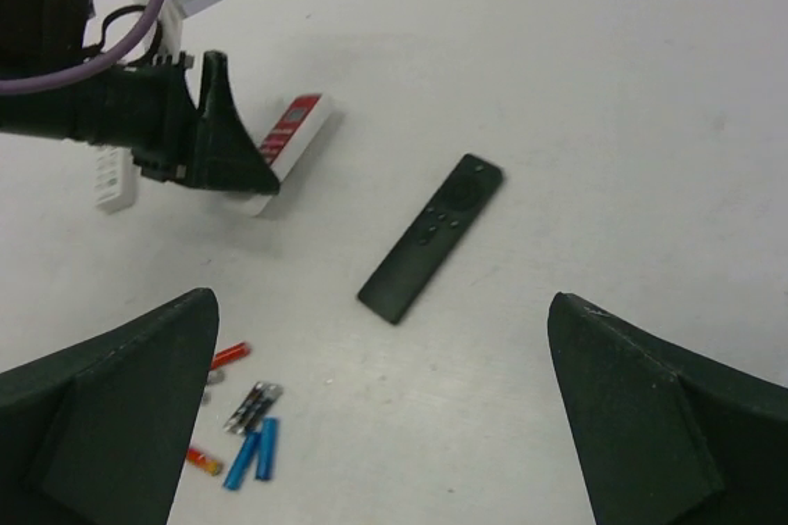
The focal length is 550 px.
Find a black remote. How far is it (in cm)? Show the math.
Position in the image: (405, 271)
Edges: (375, 311), (486, 163)
Size in pixels = √((486 − 375)² + (311 − 163)²) = 185 px
Actual size ≈ 14.2 cm
Distance from the camera = focal length × actual size ÷ size in pixels = 550 × 14.2 ÷ 185 = 42.2 cm
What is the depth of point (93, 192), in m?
0.529
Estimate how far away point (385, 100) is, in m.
0.497
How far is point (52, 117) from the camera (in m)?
0.339
